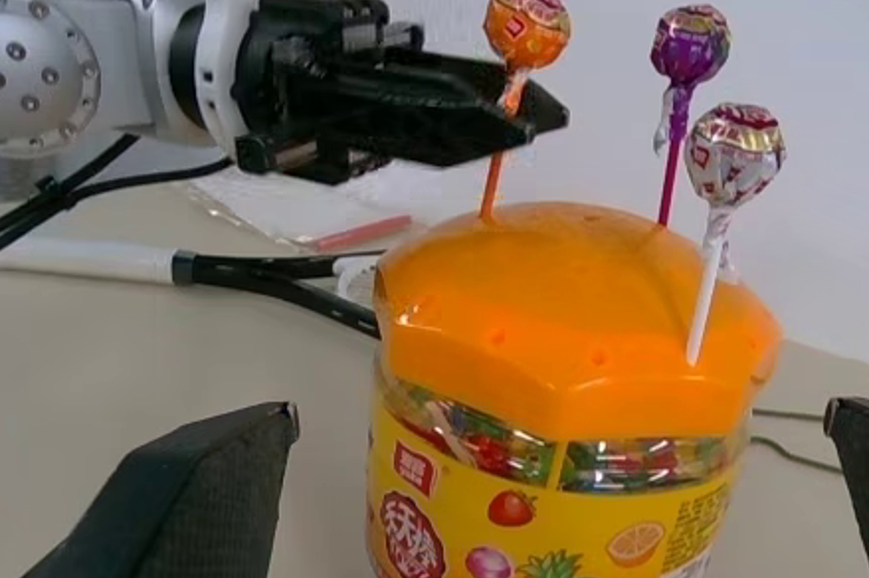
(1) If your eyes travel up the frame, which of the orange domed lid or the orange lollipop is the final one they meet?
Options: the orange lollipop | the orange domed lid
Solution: the orange lollipop
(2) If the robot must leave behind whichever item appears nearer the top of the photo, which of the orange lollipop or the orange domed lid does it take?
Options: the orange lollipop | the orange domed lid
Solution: the orange domed lid
